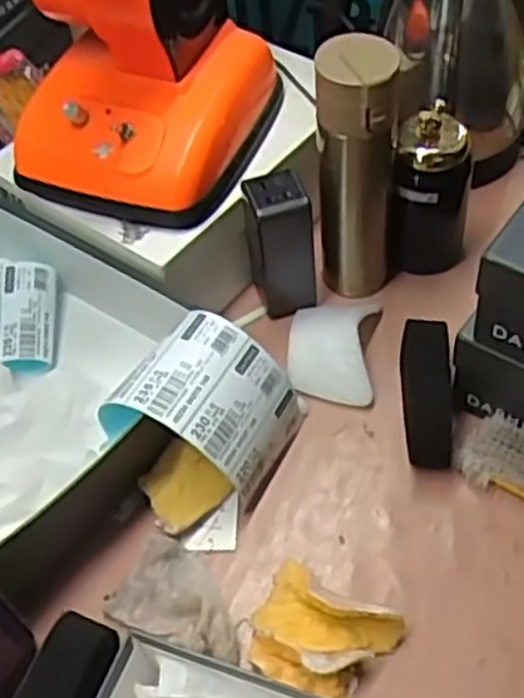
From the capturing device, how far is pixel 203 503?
667 mm

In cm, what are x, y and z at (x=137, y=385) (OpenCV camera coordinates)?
(-9.3, 2.8, 63.6)

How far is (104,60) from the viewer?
2.322 feet

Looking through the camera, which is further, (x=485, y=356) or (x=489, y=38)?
(x=489, y=38)

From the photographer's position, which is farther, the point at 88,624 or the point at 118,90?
the point at 118,90

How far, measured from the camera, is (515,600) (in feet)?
1.949

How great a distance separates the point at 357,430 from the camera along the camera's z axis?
700mm

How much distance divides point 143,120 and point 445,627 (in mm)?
458

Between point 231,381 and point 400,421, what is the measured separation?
0.521 ft

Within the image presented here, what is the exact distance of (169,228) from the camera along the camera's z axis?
69.6 centimetres

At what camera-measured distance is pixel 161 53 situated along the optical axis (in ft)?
2.222

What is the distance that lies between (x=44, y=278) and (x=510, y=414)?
1.417ft

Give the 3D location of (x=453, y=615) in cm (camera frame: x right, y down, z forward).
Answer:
(14.0, 19.5, 59.5)

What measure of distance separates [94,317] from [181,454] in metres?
0.187

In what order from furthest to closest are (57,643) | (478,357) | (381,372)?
1. (381,372)
2. (478,357)
3. (57,643)

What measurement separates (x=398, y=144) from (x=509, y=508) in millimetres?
316

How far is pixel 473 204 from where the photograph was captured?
849 millimetres

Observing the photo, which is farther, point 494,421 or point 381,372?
point 381,372

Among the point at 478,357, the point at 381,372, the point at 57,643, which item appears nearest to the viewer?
the point at 57,643

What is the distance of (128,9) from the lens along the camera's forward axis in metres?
0.660

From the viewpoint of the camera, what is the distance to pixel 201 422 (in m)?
0.622

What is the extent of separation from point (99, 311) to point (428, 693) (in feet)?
1.472

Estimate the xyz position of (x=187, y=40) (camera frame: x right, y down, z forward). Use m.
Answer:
(-0.060, -0.251, 0.699)
